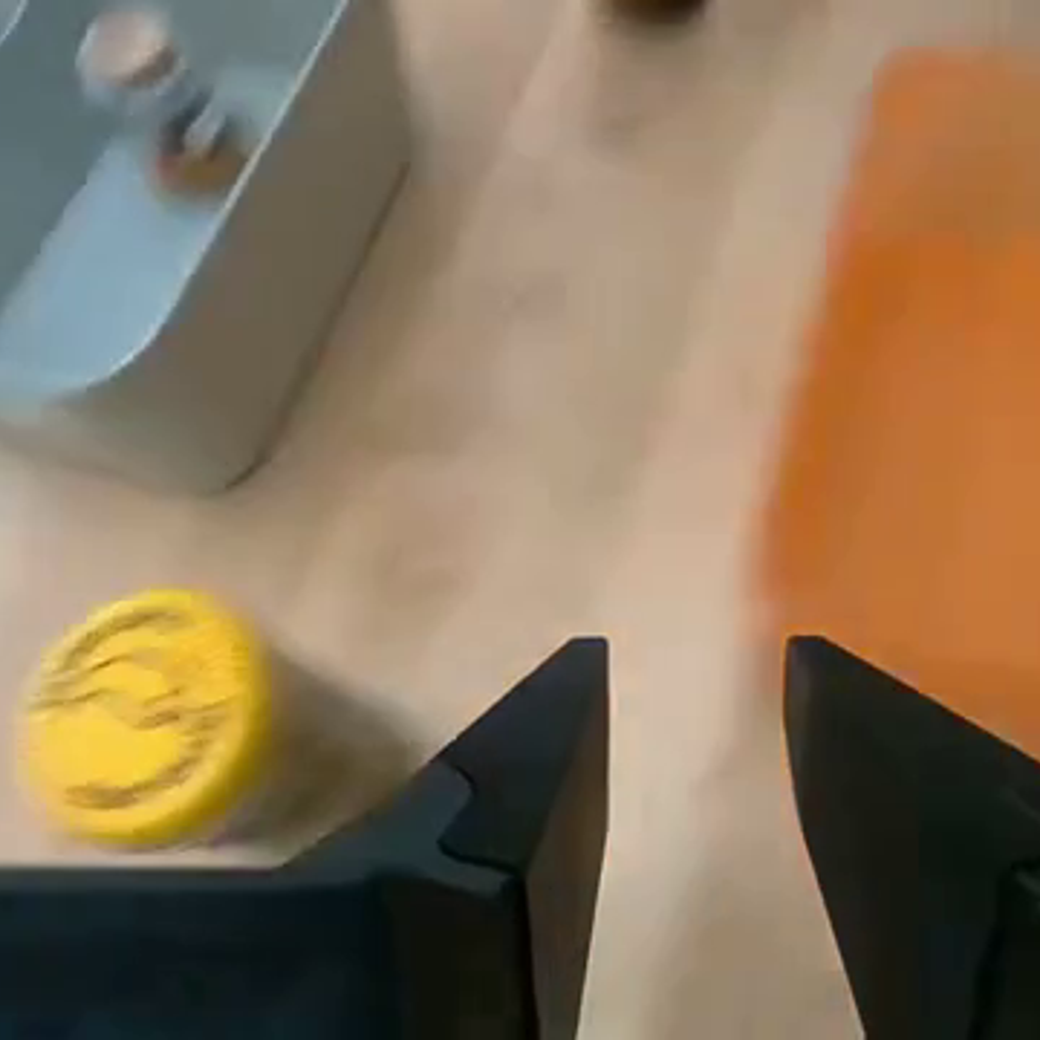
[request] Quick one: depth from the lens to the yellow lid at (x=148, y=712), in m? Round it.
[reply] 0.17 metres
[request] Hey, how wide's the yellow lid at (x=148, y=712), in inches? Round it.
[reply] 2 inches
